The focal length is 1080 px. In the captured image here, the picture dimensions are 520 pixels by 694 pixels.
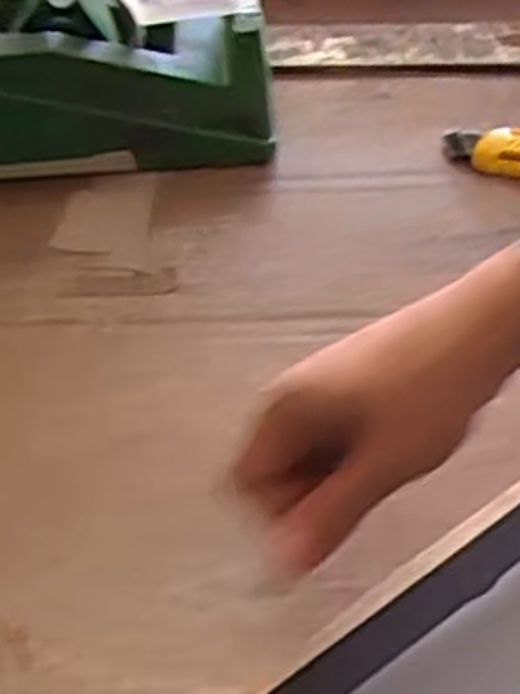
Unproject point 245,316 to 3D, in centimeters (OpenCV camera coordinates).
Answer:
(-0.8, -1.6, 57.7)

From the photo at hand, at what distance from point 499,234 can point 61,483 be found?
0.869 ft

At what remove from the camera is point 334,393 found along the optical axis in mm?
413

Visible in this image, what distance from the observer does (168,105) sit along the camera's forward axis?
59.0 centimetres

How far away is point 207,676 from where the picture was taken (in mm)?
478

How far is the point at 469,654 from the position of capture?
465 mm

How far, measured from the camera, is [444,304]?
0.409 metres

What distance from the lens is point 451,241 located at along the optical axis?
1.924 ft

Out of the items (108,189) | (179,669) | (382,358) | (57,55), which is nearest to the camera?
(382,358)

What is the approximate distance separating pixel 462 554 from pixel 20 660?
19.8 cm

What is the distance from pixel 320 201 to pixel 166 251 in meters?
0.092

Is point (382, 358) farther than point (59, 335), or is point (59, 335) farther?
point (59, 335)

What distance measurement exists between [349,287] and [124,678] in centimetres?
22.6

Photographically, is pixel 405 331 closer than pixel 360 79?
Yes

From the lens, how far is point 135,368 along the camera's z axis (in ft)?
1.849

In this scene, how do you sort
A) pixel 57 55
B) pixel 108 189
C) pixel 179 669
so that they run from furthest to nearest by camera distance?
pixel 108 189, pixel 57 55, pixel 179 669

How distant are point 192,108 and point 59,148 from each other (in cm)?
7.8

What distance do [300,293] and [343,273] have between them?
0.089 ft

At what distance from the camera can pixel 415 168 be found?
0.624m

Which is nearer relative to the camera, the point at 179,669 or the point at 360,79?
the point at 179,669

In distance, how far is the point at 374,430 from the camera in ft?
1.339

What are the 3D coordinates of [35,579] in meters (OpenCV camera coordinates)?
(-0.101, 0.104, 0.508)

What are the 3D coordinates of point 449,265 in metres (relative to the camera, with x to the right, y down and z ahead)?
(0.103, -0.044, 0.583)
